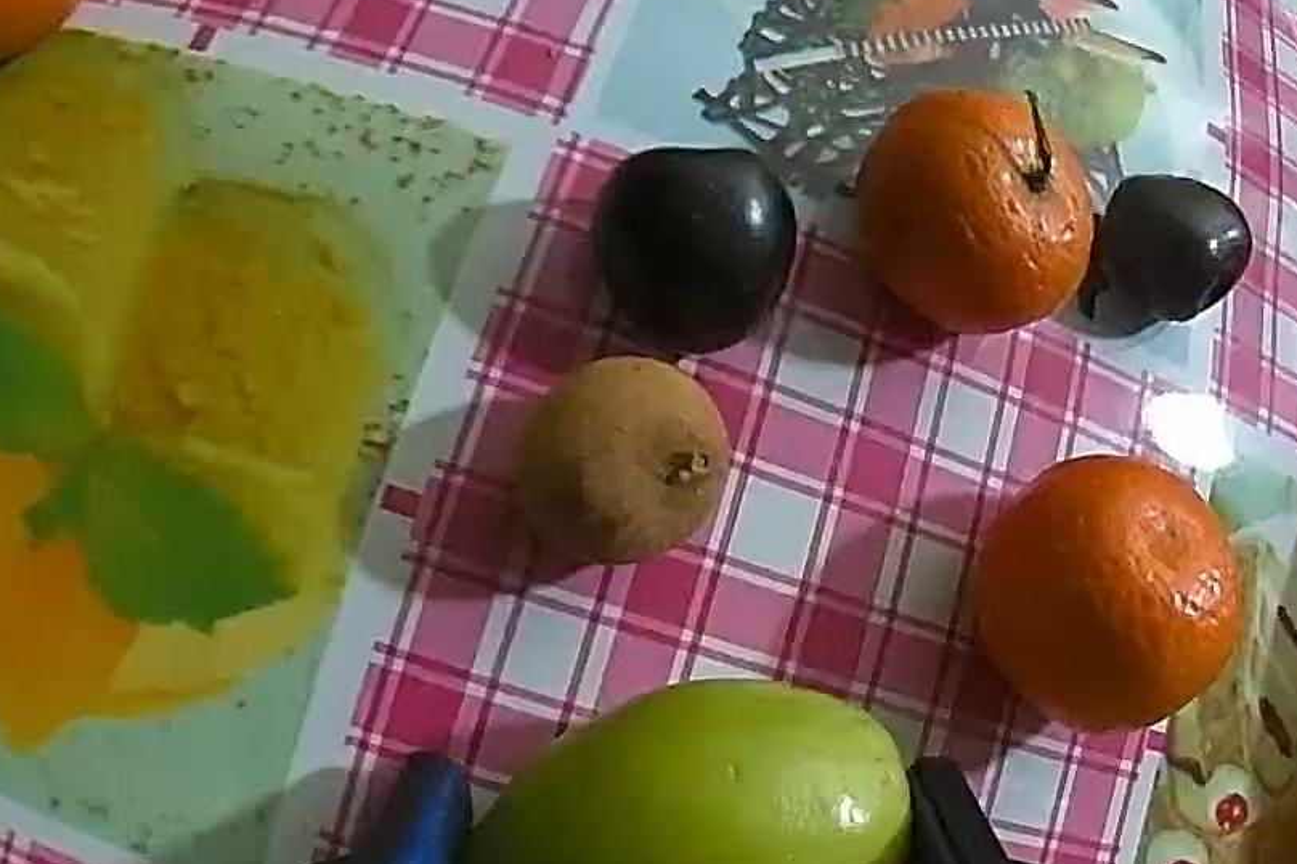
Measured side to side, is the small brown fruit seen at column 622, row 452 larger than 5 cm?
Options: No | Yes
No
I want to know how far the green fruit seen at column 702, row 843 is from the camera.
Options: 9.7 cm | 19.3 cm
9.7 cm
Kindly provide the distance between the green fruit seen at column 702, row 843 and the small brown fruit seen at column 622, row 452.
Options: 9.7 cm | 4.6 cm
4.6 cm
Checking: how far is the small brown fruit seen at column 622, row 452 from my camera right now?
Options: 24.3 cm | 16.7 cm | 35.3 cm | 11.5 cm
11.5 cm
